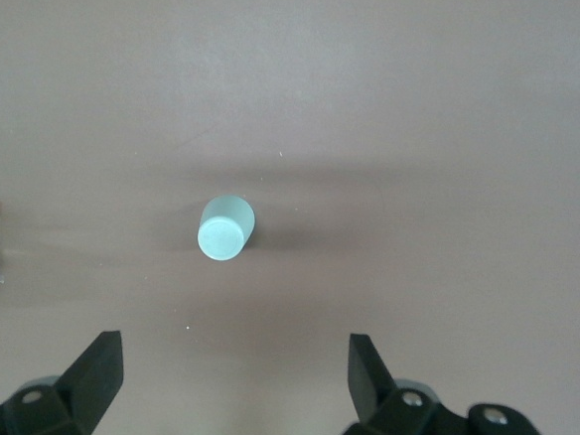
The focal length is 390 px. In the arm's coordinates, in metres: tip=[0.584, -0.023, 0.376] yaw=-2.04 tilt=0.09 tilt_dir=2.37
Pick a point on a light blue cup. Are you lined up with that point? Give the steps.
Light blue cup: at (227, 220)
Going straight down, the gripper lands at: (261, 191)
Gap right in the image ≈ -0.037 m
Gap up in the image ≈ -0.021 m
Image right, in the arm's axes = (cos(yaw), sin(yaw)) = (cos(-2.04), sin(-2.04)) = (-0.452, -0.892)
Image up, in the arm's axes = (-sin(yaw), cos(yaw)) = (0.892, -0.452)
Move = gap right * image right + gap up * image up = -0.037 * (-0.452, -0.892) + (-0.021) * (0.892, -0.452) = (-0.002, 0.042) m
Goal = tip + move = (0.584, -0.023) + (-0.002, 0.042) = (0.582, 0.019) m
Distance to move = sqrt((-0.002)^2 + 0.042^2) = 0.042 m
Lined up (within 0.02 m)? 0.042 >= 0.02, so no
